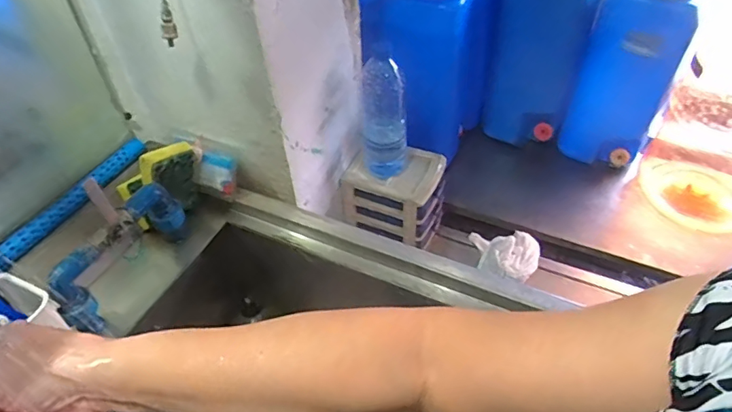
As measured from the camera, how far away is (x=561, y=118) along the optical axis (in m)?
1.28

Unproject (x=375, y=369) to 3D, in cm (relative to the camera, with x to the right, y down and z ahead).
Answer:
(0.7, 11.2, 34.1)

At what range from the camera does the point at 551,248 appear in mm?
1049

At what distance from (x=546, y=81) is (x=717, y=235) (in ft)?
1.67

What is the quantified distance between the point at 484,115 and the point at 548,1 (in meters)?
0.37

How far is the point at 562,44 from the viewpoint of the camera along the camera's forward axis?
43.20 inches

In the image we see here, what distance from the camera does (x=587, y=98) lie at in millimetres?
1204

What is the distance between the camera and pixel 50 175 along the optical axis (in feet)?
2.26

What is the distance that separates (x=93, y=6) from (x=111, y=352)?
1.798ft

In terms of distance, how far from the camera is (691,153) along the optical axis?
3.793ft

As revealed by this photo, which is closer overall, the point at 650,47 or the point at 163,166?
the point at 163,166

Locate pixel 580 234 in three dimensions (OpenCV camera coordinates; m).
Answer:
(0.453, 0.059, 1.030)

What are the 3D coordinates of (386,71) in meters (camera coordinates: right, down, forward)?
(0.034, -0.220, 0.796)

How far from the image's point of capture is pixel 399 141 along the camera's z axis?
2.977 feet

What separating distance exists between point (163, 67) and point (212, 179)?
17.9cm

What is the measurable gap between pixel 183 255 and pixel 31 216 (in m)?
0.20

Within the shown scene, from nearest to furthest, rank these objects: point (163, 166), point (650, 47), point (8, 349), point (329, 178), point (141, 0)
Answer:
1. point (8, 349)
2. point (141, 0)
3. point (163, 166)
4. point (329, 178)
5. point (650, 47)

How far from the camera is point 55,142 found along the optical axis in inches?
26.57

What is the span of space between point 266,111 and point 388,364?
1.427ft

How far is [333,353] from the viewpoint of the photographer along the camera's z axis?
33.6cm

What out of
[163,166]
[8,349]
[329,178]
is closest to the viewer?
[8,349]

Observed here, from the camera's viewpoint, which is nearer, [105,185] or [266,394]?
[266,394]

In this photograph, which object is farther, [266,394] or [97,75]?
[97,75]
